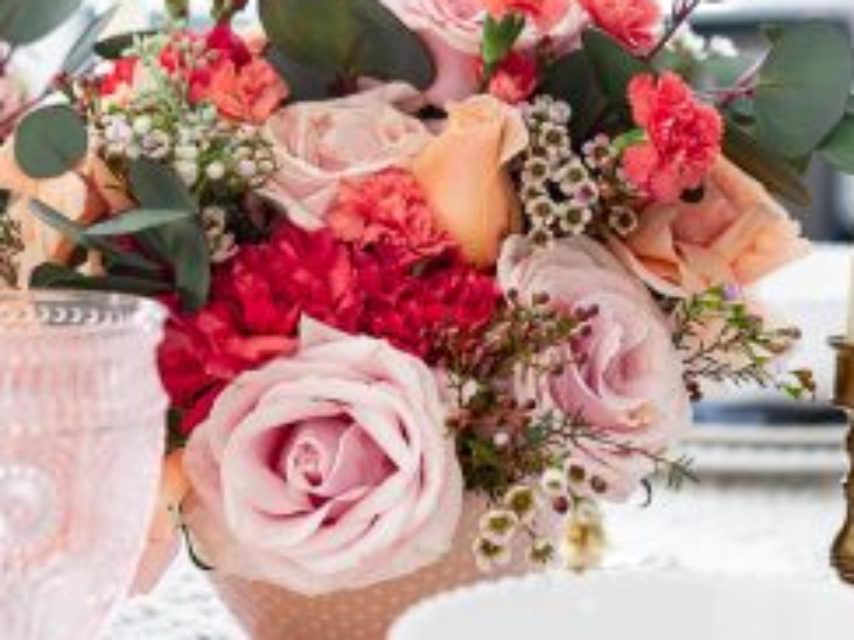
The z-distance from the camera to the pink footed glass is 1.24 meters.
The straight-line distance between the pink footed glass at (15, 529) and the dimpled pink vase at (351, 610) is 0.20 meters.
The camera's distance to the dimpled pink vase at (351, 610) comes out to 1.41 meters.
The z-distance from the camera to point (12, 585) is 1.25 meters.
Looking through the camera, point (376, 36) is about 1.40 meters away.
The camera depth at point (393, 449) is 1.32 meters.
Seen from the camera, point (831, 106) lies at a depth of 1.41 meters.
